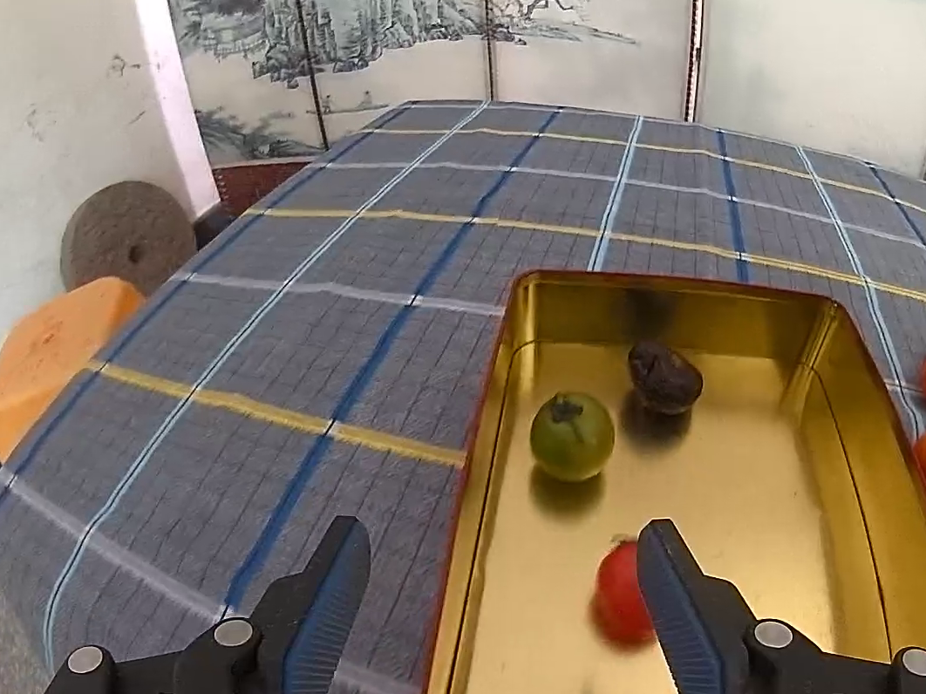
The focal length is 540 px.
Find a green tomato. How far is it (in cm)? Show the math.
Position in the image: (573, 439)
Endpoints: (572, 391), (572, 482)
Size in pixels = 482 - 391 = 91 px
True size: about 3.6 cm
Distance from the camera = focal length * true size / size in pixels = 540 * 3.6 / 91 = 21.4 cm
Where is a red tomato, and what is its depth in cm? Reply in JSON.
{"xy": [621, 603], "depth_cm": 16.5}
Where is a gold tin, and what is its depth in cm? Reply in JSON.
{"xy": [908, 520], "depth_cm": 16.1}
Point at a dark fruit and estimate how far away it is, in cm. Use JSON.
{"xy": [664, 378], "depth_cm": 23.2}
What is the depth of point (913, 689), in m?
0.053
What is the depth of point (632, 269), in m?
0.344
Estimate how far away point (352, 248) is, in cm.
38.5
